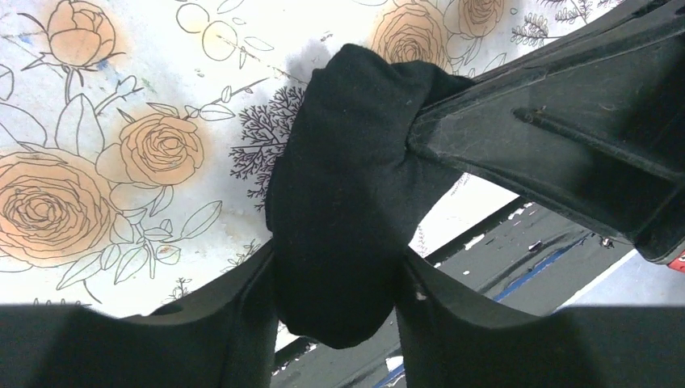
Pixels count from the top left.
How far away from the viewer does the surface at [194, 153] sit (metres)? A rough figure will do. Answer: approx. 0.13 m
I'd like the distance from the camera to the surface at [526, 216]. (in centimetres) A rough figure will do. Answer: approx. 22 cm
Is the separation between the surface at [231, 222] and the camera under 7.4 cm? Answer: no
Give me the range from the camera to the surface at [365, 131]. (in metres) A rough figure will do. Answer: approx. 0.11 m
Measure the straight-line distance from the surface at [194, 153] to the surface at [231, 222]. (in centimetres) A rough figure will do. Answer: approx. 3 cm
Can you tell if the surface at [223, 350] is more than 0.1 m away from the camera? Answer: no
